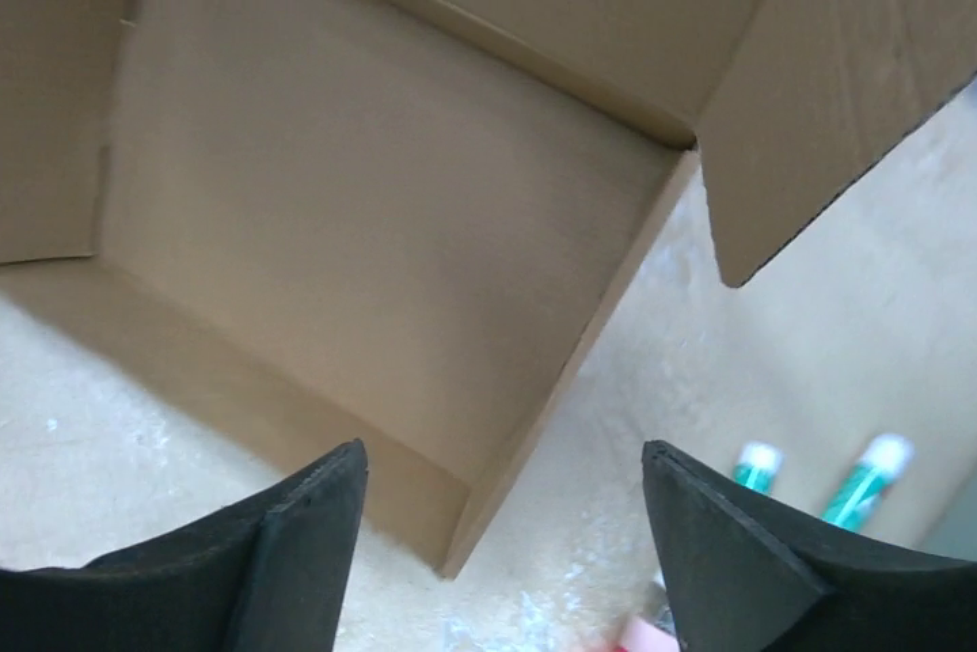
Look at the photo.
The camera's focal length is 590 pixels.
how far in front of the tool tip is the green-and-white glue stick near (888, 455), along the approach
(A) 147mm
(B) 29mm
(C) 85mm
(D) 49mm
C
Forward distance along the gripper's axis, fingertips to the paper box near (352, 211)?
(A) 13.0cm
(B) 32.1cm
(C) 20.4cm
A
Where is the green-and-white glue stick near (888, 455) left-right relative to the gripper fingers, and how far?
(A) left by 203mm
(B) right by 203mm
B
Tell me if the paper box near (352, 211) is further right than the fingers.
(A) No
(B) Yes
A
